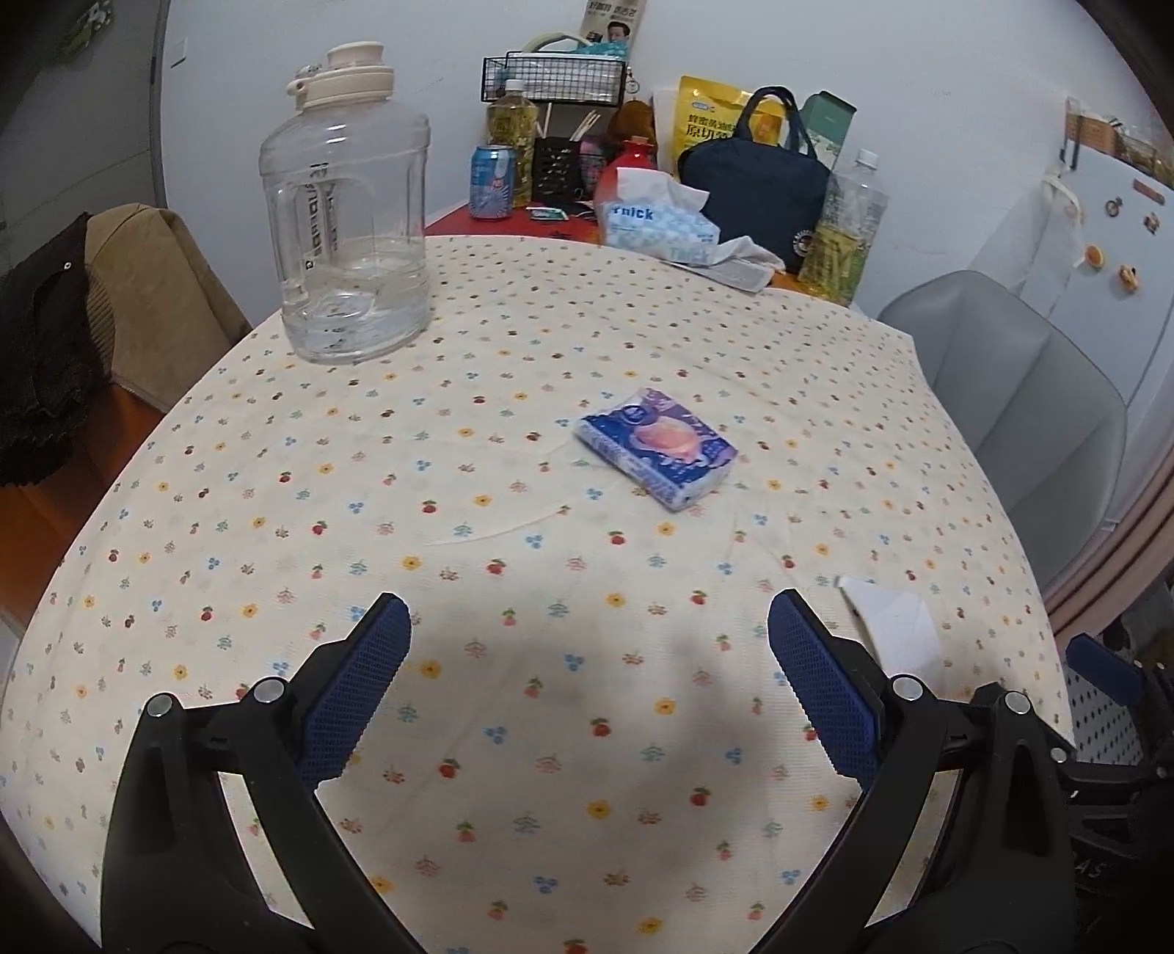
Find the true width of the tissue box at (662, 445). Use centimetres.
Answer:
7.0
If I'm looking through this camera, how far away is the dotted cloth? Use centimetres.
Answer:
13.6
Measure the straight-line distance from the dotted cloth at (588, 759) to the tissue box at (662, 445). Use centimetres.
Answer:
15.6
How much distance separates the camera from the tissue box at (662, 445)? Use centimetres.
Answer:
23.3
